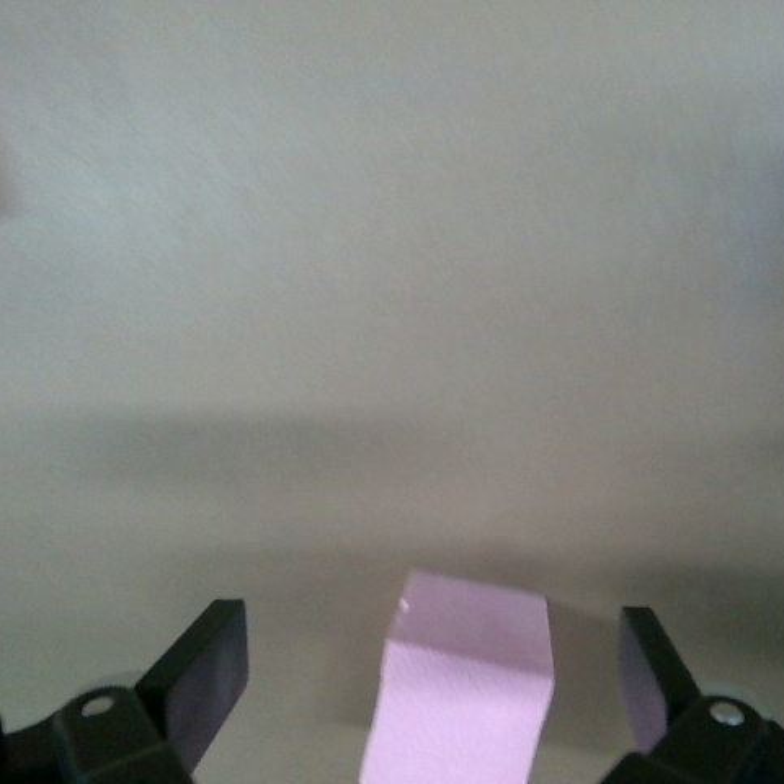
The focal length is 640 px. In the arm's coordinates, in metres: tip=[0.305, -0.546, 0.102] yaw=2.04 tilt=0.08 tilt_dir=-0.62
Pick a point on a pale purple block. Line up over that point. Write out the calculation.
Pale purple block: pixel (466, 662)
Where the gripper would land: (467, 510)
Offset right in the image ≈ 0.004 m
Offset up in the image ≈ -0.037 m
Image right, in the arm's axes = (cos(yaw), sin(yaw)) = (cos(2.04), sin(2.04)) = (-0.452, 0.892)
Image up, in the arm's axes = (-sin(yaw), cos(yaw)) = (-0.892, -0.452)
Move = offset right * image right + offset up * image up = 0.004 * (-0.452, 0.892) + (-0.037) * (-0.892, -0.452) = (0.031, 0.020) m
Goal = tip + move = (0.305, -0.546) + (0.031, 0.020) = (0.336, -0.526) m
Length of the move = sqrt(0.031^2 + 0.020^2) = 0.037 m
Lined up before moving (within 0.02 m)? 0.037 >= 0.02, so no
